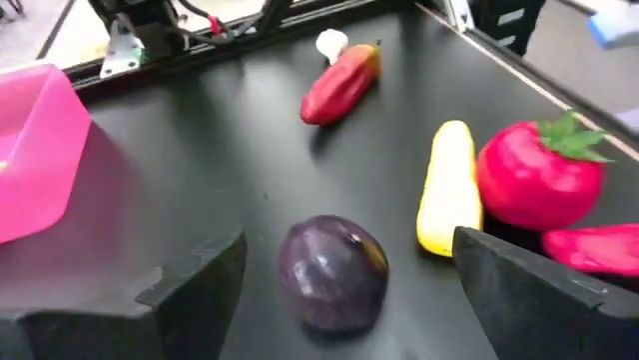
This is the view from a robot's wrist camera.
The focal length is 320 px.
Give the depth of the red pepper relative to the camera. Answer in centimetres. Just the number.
17.7
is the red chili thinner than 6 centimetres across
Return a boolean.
true
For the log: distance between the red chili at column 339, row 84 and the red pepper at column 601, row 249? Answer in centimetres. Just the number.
24.1
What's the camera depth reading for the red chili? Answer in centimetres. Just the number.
32.3
